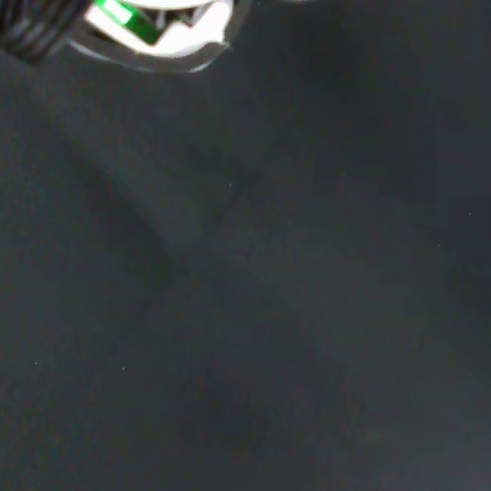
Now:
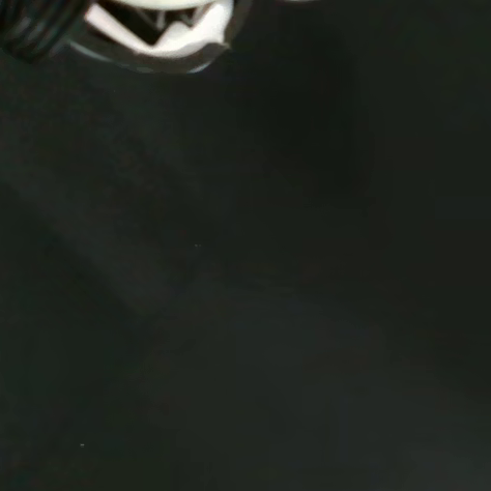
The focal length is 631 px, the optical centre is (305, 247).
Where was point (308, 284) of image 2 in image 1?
[335, 228]
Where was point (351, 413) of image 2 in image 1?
[371, 354]
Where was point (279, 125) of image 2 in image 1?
[313, 68]
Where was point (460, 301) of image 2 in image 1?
[478, 252]
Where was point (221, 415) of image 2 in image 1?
[250, 349]
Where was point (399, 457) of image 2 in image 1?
[413, 396]
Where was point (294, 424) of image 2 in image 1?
[318, 360]
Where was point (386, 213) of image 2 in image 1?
[413, 162]
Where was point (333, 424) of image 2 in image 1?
[353, 362]
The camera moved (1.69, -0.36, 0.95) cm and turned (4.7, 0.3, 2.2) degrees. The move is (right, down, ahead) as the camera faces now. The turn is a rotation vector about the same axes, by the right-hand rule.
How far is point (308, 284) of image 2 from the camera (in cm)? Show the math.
In image 1: (335, 228)
Lens distortion: small
Without the rotation = (335, 228) rotated by (-4.7, -0.3, -2.2) degrees = (332, 279)
Parallax in x = 332 − 308 = 24 px
Pixels from centre = 332 − 305 = 27 px
Depth = (focal length × move right − pixels from centre × move ahead) ÷ parallax = (631 × 1.69 − 27 × 0.95) ÷ 24 = (1066.39 − 25.65) ÷ 24 = 1040.74 ÷ 24 = 43.4 cm
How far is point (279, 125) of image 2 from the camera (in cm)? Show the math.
In image 1: (313, 68)
Lens distortion: small
Without the rotation = (313, 68) rotated by (-4.7, -0.3, -2.2) degrees = (304, 123)
Parallax in x = 304 − 279 = 25 px
Pixels from centre = 304 − 305 = -1 px
Depth = (focal length × move right − pixels from centre × move ahead) ÷ parallax = (631 × 1.69 − (-1) × 0.95) ÷ 25 = (1066.39 − (-0.95)) ÷ 25 = 1067.34 ÷ 25 = 42.7 cm
